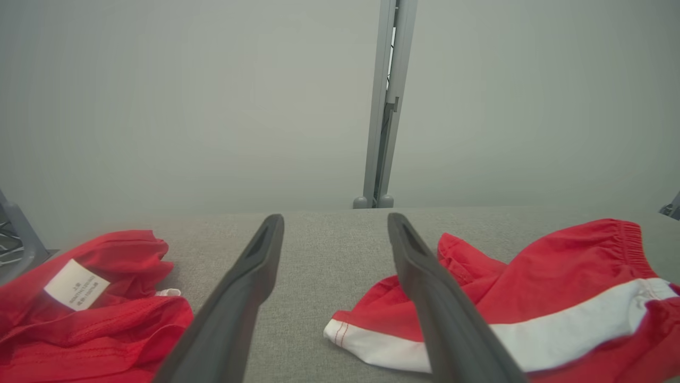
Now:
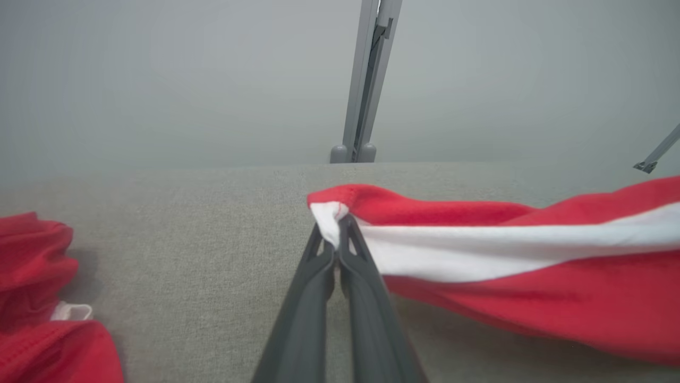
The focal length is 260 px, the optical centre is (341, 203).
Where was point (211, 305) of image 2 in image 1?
hidden
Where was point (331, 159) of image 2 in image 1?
[353, 207]
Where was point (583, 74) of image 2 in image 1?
[579, 126]
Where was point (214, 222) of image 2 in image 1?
hidden
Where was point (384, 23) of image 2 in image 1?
[392, 101]
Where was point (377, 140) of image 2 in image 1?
[394, 191]
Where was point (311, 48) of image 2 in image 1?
[334, 122]
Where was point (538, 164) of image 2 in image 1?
[534, 206]
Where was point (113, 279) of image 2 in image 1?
[190, 281]
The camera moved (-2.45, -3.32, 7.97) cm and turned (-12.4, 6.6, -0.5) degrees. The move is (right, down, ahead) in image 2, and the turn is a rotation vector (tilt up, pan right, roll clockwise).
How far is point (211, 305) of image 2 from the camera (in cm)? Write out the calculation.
Match in image 1: hidden, so can't triangulate
Depth by eye ≈ 17.7 cm
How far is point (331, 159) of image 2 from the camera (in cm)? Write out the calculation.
Match in image 1: (353, 207)
Lens distortion: small
With the camera's turn undone = (353, 207) rotated by (12.4, -6.6, 0.5) degrees = (323, 150)
Disparity in y = 150 − 159 = -9 px, too small to triangulate
Depth by eye ≈ 64.3 cm
